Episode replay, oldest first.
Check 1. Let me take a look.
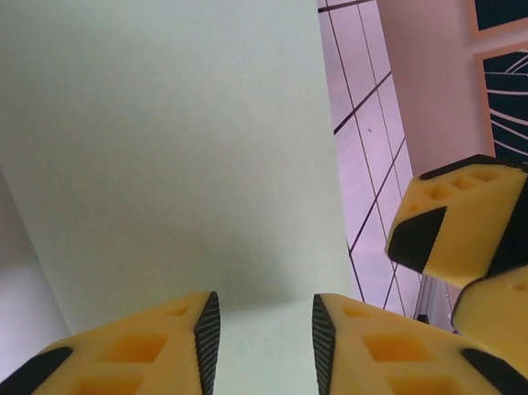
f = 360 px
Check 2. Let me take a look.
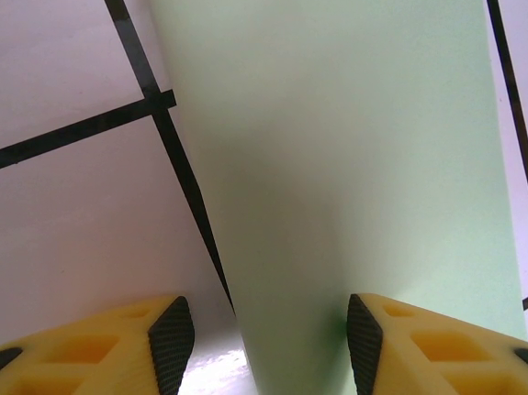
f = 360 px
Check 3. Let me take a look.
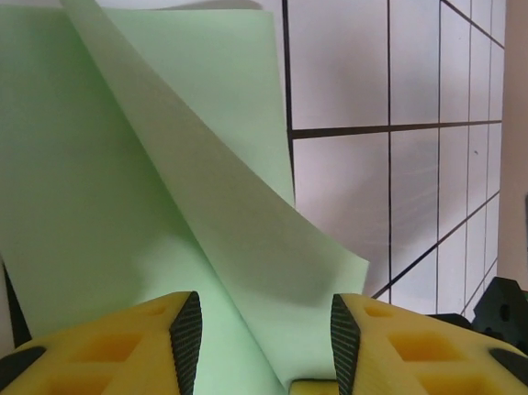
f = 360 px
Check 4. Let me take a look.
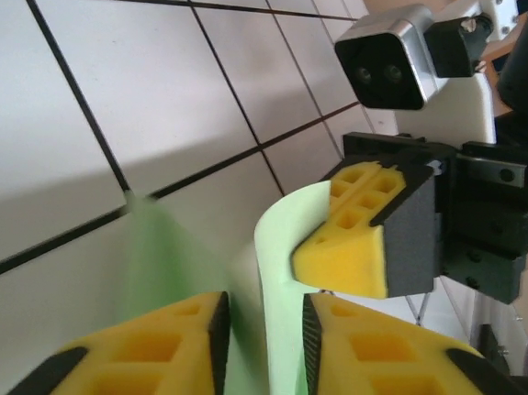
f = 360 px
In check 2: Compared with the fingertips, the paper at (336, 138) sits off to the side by 0.019 m to the right.
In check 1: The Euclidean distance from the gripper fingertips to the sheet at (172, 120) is 0.054 m.
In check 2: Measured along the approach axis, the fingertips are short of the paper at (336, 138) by 0.023 m.
